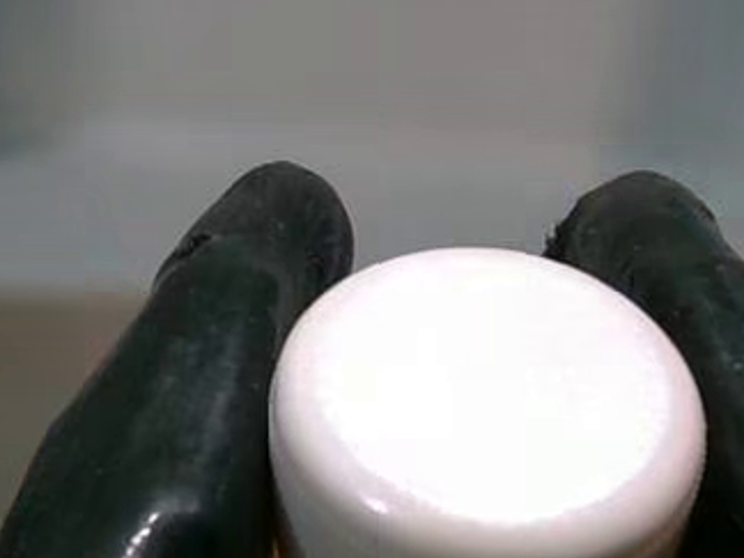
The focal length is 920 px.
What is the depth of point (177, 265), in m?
0.074
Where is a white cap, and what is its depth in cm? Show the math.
Position in the image: (487, 423)
Edges: (272, 450), (685, 515)
Apparent size = √((685 - 272)² + (515 - 450)²) = 418 px
Physical size ≈ 2.6 cm
Distance from the camera = focal length × physical size / apparent size = 920 × 2.6 / 418 = 5.7 cm
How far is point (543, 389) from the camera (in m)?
0.060
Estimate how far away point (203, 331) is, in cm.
6.5
